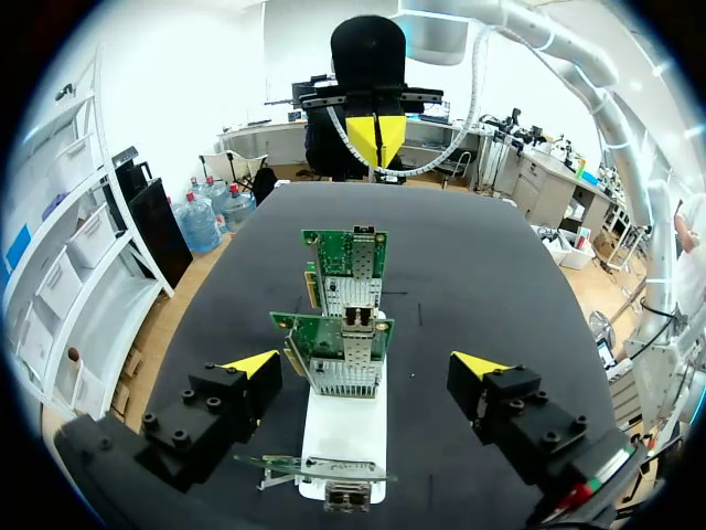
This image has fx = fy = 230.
Operator: I need to know: is the green cards at pixel (x=345, y=346) nearer the camera than the spot at pixel (x=247, y=93) is?
Options: No | Yes
Robot: Yes
Operator: I need the actual distance from the green cards at pixel (x=345, y=346) to the spot at pixel (x=247, y=93), not the on-screen one.
Options: 87.1 inches | 55.8 inches | 135.9 inches | 212.1 inches
Robot: 135.9 inches
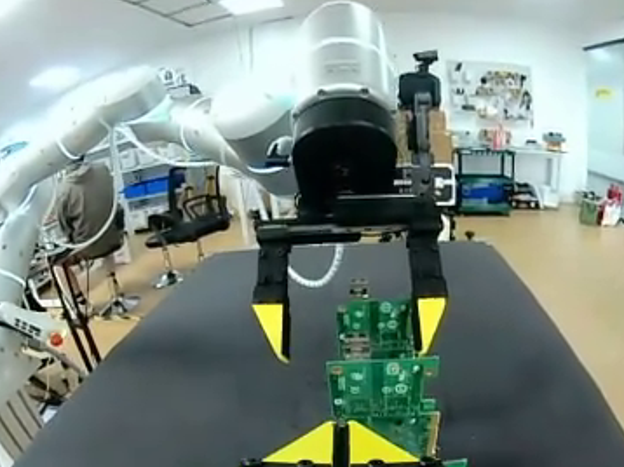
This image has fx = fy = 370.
Operator: I need to know: is the spot at pixel (x=522, y=171) nearer the camera than the cards at pixel (x=382, y=366) is?
Options: Yes | No
Robot: No
Operator: I need the actual distance from the cards at pixel (x=382, y=366) to the spot at pixel (x=464, y=222), not the on-screen one.
Options: 144.3 inches | 251.6 inches
Robot: 144.3 inches
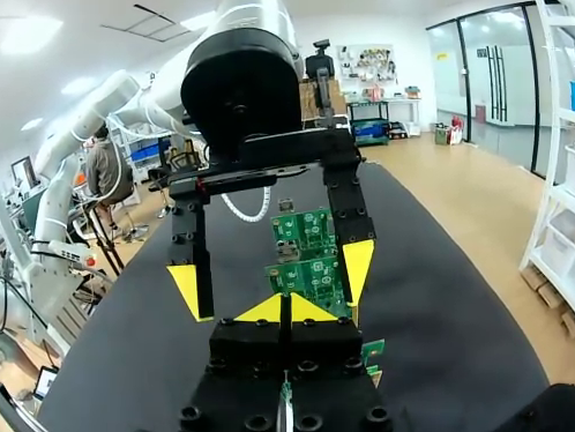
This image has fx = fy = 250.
Operator: I need to know: is the boards at pixel (x=313, y=275) nearer the camera than the spot at pixel (x=430, y=291) is?
Options: No | Yes
Robot: Yes
Operator: I need the actual distance from the boards at pixel (x=313, y=275) to the spot at pixel (x=437, y=148), not the on-screen one.
Options: 152.6 inches | 87.9 inches
Robot: 152.6 inches
